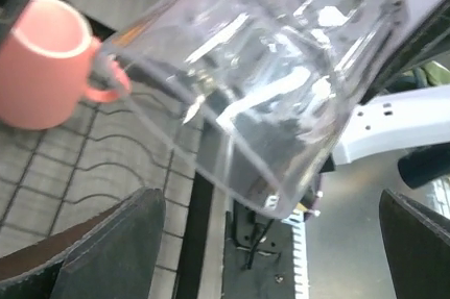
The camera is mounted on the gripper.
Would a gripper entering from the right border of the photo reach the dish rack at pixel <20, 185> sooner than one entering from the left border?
no
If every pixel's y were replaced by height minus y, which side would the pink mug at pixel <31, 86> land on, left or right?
left
